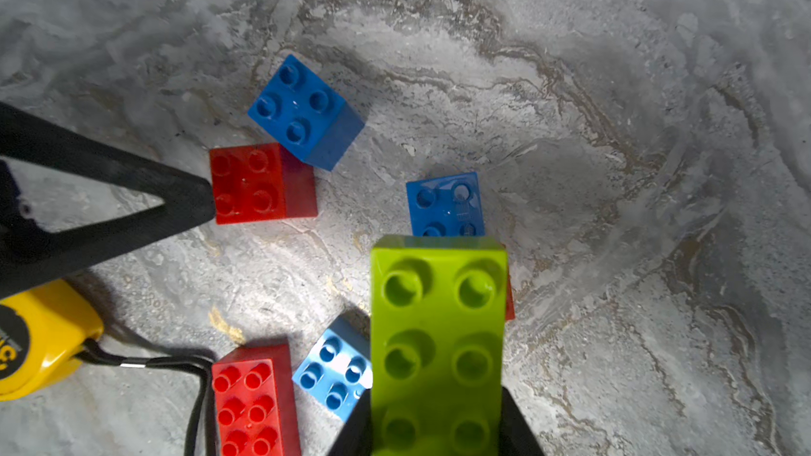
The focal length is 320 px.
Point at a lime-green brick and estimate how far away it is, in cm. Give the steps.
Location: (439, 280)
Endpoints: (373, 375), (500, 377)
Size in the image = sqrt((500 - 373)**2 + (377 - 375)**2) = 127 px
Actual size ~ 3.0 cm
Distance from the camera = focal length * actual size / size in the image = 320 * 3.0 / 127 = 7.6 cm
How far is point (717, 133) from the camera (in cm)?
17.7
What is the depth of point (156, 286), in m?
0.183
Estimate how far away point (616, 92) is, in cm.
17.7
